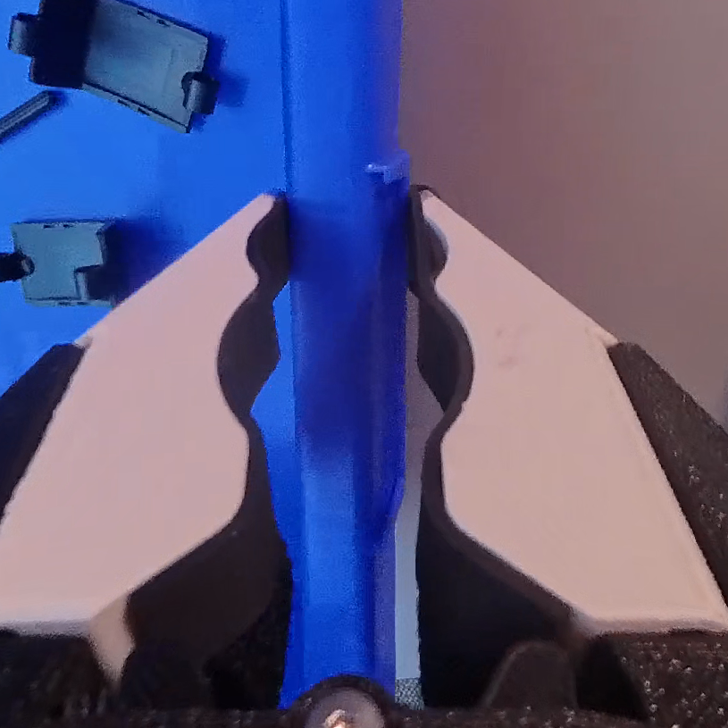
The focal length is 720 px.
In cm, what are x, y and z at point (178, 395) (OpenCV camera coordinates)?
(-2.3, 0.3, 8.8)

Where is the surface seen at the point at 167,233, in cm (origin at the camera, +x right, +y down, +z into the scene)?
(-5.2, -3.6, 18.6)

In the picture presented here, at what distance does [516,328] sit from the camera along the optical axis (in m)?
0.099

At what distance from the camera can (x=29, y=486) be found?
0.255 feet

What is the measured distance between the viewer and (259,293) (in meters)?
0.105

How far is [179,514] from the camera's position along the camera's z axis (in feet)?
0.246

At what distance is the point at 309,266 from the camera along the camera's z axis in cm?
12.8

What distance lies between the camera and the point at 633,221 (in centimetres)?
17.8

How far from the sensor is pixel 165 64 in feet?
0.532

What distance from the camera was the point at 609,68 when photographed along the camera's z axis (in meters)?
0.166

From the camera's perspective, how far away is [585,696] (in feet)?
0.227
